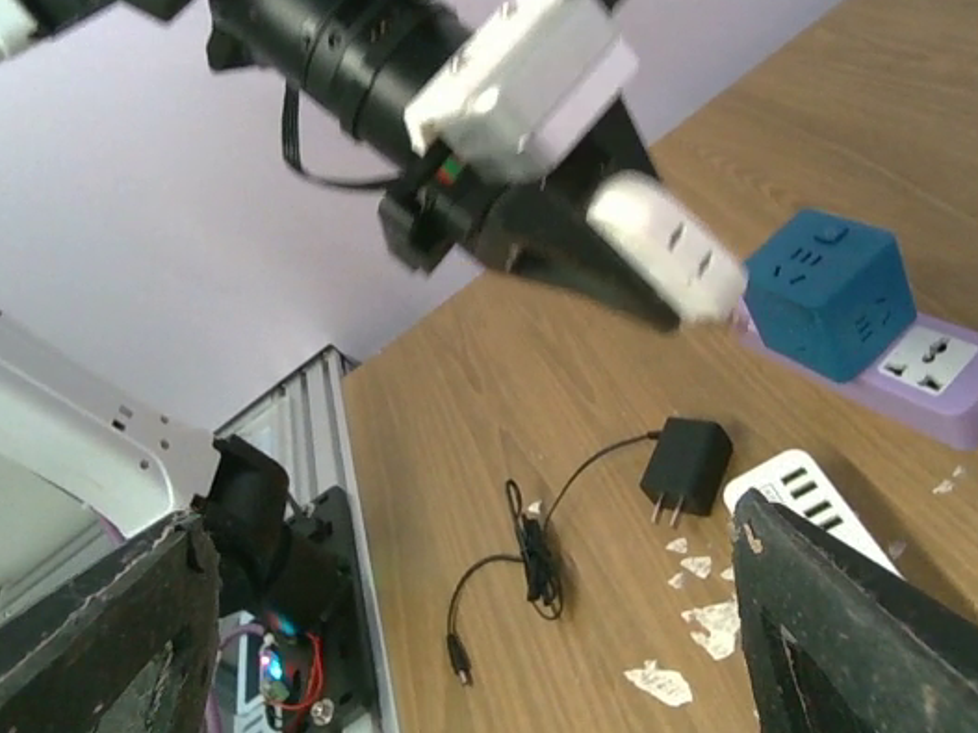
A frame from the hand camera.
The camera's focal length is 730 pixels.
Tapping the white plug block at [633, 212] on its left side as the camera sees it: will that move the white plug block at [633, 212] away from the white power strip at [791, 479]? no
If the photo is rotated 90 degrees clockwise, which ends up farther right: the white power strip or the white plug block at [633, 212]? the white plug block
Where would the black charger plug land, bottom or top, once the image is given a quarter-turn counterclockwise? top
Would the white plug block at [633, 212] need a longer hook than the black charger plug to pull it in to the camera? no
If the image's left-right axis were reversed, which side of the white power strip would the white plug block at [633, 212] be on: right or left? right
If the two objects were actually the same size, which would look bigger in the image, the white power strip or the white plug block at [633, 212]? the white plug block
